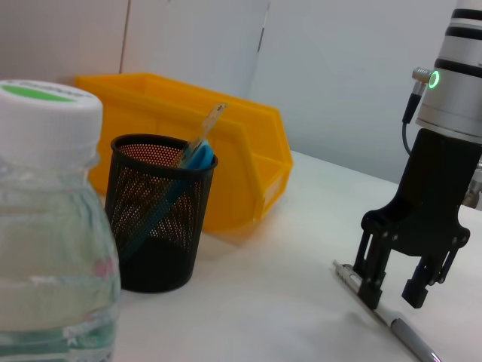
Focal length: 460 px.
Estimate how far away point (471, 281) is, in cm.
50.4
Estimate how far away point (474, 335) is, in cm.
40.2
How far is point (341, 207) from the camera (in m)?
0.638
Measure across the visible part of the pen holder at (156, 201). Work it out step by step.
Real size: about 13.0 cm
Edges: (150, 292), (166, 137)
Apparent size = sqrt((166 - 150)^2 + (292 - 137)^2) = 156 px
